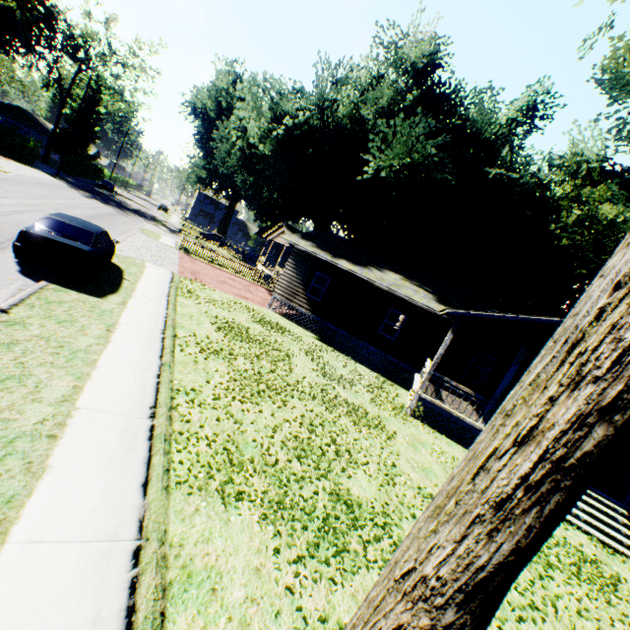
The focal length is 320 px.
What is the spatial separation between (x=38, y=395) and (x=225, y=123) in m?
31.7

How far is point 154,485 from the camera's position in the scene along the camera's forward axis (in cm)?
426

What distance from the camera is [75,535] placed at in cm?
329

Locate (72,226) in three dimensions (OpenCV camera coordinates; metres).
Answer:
(-7.55, -2.74, 9.80)

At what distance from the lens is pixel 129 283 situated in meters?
11.9

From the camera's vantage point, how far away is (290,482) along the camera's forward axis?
5.64 metres

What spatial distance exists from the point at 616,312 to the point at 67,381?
6.98 meters

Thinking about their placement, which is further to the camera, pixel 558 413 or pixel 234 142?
pixel 234 142

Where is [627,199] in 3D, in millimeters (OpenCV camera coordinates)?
(24681, -9134, 24875)

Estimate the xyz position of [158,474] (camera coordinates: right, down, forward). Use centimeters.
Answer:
(-221, 226, 446)

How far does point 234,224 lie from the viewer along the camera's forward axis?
78.5 m

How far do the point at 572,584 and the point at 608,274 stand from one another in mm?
8800

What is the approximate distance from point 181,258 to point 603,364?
2499 cm

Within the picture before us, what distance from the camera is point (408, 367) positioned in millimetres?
17594

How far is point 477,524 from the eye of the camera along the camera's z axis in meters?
1.70

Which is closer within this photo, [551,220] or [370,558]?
[370,558]

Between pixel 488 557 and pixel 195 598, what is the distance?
326 cm

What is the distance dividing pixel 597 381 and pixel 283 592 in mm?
4206

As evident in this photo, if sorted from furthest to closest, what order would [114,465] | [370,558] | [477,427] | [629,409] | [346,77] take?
[346,77]
[477,427]
[370,558]
[114,465]
[629,409]

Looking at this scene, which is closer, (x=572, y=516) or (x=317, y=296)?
(x=572, y=516)

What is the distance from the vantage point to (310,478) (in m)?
6.04

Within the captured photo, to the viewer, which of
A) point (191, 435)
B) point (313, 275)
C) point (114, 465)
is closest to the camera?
point (114, 465)

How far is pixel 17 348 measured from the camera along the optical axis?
5570 millimetres
